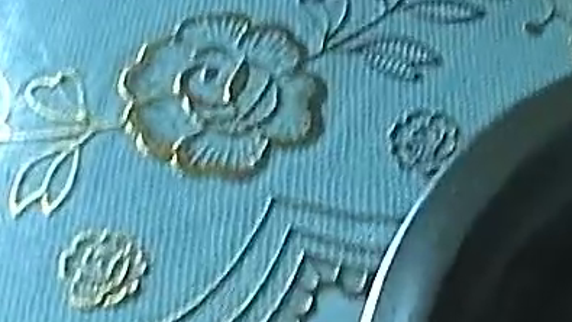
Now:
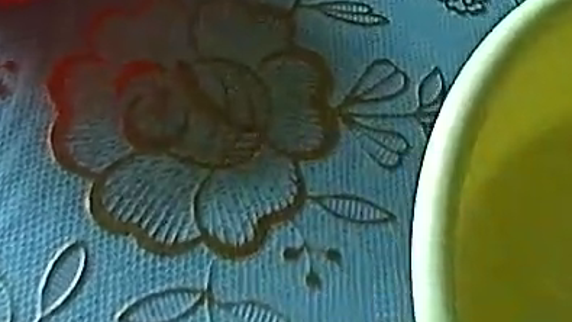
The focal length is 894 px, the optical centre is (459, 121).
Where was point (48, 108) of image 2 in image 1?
out of view
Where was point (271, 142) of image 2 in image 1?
out of view
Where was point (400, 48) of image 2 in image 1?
out of view
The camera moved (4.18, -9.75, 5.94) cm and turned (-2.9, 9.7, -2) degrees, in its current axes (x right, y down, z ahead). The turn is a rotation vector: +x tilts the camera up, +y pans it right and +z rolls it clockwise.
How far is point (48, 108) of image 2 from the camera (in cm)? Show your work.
Same point in image 1: out of view, so can't triangulate
Estimated depth ≈ 22.0 cm
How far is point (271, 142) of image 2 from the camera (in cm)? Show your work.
Same point in image 1: out of view, so can't triangulate
Estimated depth ≈ 23.7 cm
